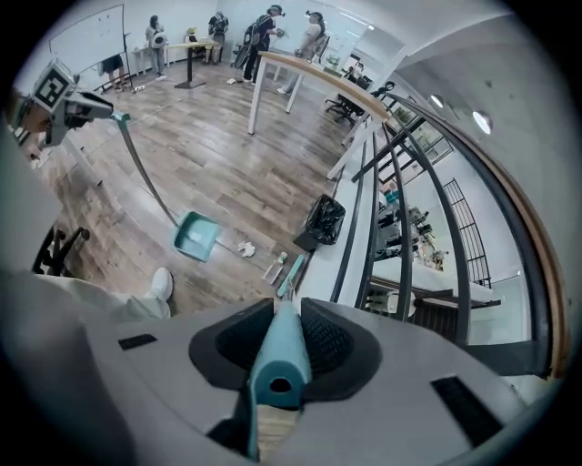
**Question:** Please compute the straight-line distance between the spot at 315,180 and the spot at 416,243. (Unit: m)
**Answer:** 5.897

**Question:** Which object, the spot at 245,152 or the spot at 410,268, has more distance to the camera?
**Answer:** spot at 245,152

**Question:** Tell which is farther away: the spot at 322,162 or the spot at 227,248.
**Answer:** spot at 322,162

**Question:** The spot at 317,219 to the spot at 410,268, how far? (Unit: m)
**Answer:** 0.515

